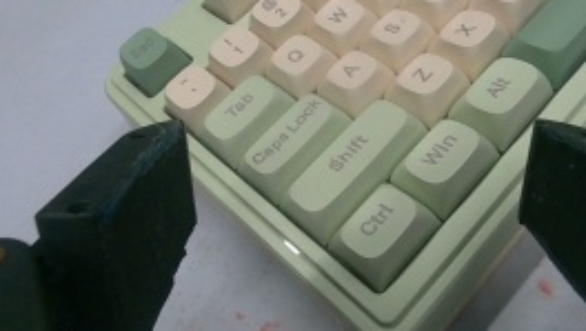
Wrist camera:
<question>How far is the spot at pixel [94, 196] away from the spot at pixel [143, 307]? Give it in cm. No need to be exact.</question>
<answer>Roughly 2 centimetres in a straight line.</answer>
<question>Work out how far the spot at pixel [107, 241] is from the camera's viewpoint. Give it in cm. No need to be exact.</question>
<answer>Estimated at 7 centimetres.</answer>
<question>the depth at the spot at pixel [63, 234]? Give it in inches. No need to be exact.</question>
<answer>That's 3 inches.</answer>
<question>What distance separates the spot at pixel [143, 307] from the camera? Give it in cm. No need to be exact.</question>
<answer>The camera is 8 centimetres from the spot at pixel [143, 307].</answer>
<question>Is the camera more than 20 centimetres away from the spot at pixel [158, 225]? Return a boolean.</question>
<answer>false</answer>
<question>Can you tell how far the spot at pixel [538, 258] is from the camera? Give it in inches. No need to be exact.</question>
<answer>I'd say 6 inches.</answer>
